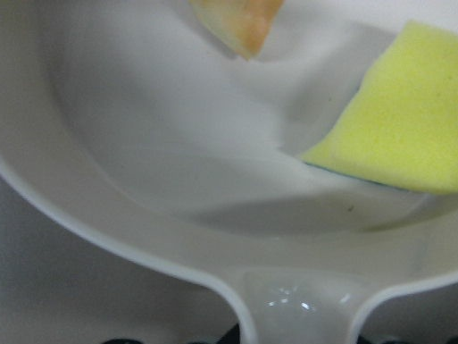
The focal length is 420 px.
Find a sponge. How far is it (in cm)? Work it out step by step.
Location: (405, 134)
Opposite edges: (382, 182), (422, 23)
Span in pixels = √((422 - 382)² + (182 - 23)²) = 164 px
Actual span ≈ 6.7 cm
Distance from the camera = focal length × actual span / span in pixels = 420 × 6.7 / 164 = 17.2 cm
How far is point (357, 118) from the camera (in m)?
0.168
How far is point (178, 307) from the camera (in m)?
0.190
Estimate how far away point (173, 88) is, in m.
0.182
